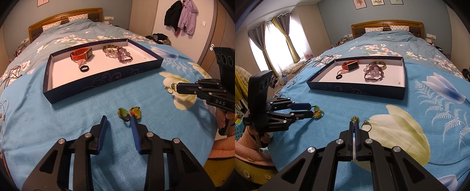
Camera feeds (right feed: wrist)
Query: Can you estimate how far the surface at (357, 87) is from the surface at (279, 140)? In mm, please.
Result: 245 mm.
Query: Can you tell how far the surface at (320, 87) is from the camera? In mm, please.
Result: 263 mm.
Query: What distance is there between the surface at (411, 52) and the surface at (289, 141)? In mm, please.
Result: 1029 mm.
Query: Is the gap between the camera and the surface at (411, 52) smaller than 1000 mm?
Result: Yes.
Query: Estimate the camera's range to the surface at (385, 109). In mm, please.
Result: 165 mm.
